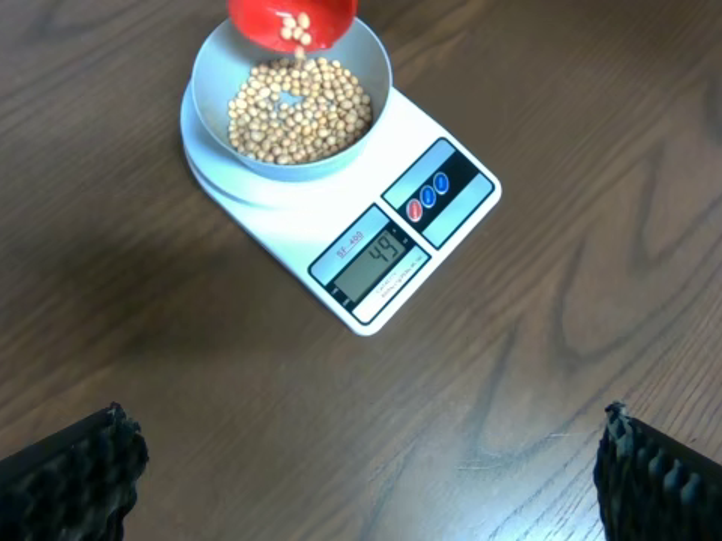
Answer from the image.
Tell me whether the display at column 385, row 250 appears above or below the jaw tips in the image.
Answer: above
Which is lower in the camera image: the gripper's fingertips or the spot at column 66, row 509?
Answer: the spot at column 66, row 509
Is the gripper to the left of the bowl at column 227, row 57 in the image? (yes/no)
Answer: no
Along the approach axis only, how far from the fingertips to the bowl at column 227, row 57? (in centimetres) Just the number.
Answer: 27.4
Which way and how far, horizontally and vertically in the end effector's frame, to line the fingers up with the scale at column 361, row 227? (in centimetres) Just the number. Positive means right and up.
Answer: -0.8, -5.0
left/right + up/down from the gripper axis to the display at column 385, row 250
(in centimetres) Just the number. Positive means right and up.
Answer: 0.9, -6.3
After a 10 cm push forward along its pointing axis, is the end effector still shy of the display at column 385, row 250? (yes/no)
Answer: yes
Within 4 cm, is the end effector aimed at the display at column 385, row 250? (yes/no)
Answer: no
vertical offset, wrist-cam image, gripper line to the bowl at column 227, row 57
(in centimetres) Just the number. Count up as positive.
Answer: 5.7
